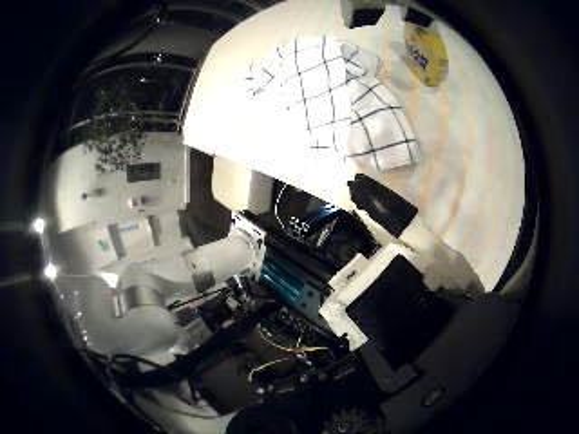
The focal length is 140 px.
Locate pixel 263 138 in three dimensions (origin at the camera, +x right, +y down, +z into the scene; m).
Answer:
(-0.062, -0.210, 0.351)

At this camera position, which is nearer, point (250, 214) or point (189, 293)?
point (189, 293)

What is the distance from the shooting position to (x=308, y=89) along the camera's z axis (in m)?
0.189

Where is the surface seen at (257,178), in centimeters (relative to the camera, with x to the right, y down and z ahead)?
(-19.9, -25.5, 96.0)

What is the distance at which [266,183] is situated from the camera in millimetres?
1053

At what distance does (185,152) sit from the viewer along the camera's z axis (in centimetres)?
248.7

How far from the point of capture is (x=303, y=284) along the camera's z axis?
0.893 ft

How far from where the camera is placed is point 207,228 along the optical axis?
2.430m

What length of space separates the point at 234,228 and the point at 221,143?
0.362m

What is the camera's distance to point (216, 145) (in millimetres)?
510

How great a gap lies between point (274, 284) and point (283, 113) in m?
0.436

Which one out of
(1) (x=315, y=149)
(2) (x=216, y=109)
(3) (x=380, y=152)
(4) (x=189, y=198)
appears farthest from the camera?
(4) (x=189, y=198)

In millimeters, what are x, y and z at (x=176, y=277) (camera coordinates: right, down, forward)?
(-199, 117, 193)

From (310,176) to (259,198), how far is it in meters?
0.782

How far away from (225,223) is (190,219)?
1732 millimetres

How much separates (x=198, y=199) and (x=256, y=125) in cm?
271.9

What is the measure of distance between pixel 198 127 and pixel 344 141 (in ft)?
2.777

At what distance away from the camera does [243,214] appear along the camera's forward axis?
35.6 centimetres

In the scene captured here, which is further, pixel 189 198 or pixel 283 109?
pixel 189 198

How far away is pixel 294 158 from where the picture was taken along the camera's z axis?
30.7 centimetres

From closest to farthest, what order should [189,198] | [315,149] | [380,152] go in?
[380,152] < [315,149] < [189,198]

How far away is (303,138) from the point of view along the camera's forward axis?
0.283 m

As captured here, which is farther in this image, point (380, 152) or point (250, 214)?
point (250, 214)
